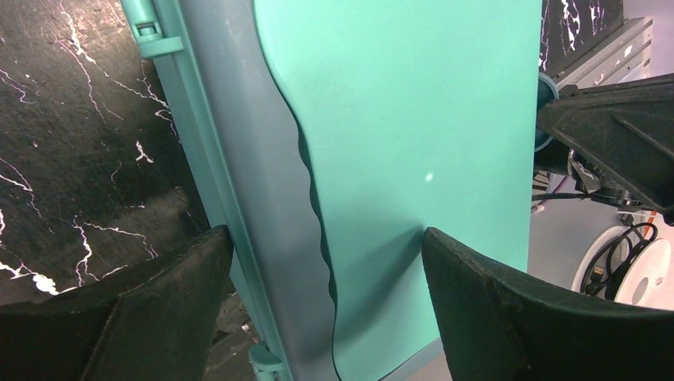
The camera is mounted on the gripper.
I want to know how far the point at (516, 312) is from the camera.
7.5 cm.
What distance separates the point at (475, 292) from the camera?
9.5 cm from the camera.
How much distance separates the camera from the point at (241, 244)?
I'd say 11.7 cm.
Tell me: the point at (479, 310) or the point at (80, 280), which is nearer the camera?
The point at (479, 310) is closer to the camera.
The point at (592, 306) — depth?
6.5 cm, roughly.
